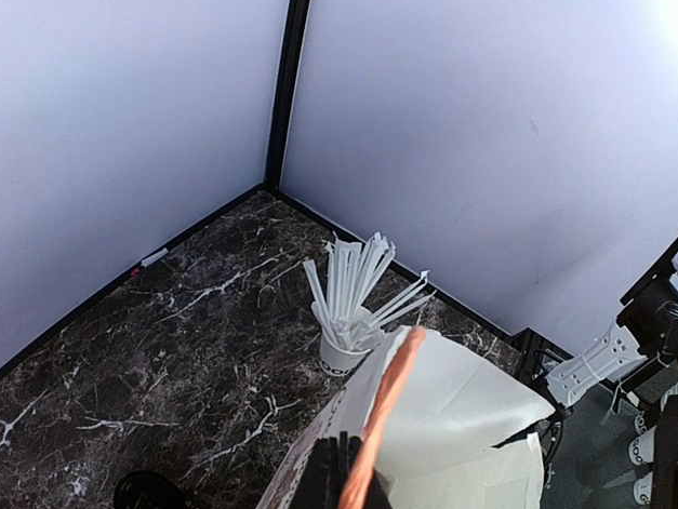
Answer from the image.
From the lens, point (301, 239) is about 32in away.
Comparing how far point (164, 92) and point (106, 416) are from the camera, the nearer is point (106, 416).
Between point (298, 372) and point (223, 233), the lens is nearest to point (298, 372).
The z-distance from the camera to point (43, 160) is 15in.
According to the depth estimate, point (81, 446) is 16in from the camera.
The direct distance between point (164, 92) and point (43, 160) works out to 9in.
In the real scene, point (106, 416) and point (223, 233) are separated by 17in, point to point.
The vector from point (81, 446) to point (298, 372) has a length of 15in.
